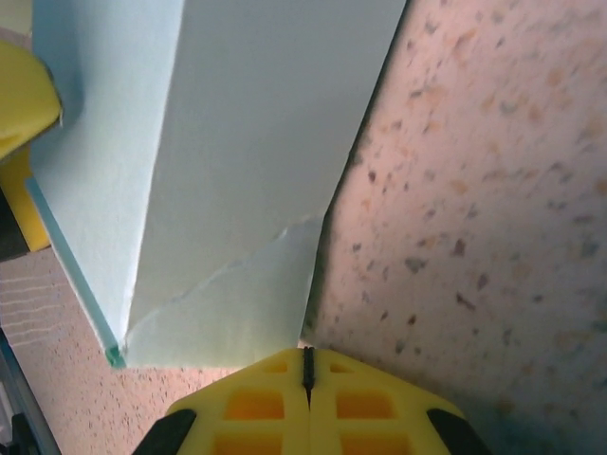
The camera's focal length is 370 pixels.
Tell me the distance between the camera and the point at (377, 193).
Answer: The camera is 3.2 inches from the point at (377, 193).
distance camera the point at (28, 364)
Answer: About 15.5 inches.
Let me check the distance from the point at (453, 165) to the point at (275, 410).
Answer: Roughly 2.3 inches in a straight line.
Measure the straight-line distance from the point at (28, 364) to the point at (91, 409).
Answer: It comes to 8.7 inches.
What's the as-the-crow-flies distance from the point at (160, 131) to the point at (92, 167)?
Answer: About 1.5 inches, straight-line.
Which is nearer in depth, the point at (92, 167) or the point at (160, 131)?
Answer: Closer: the point at (160, 131)
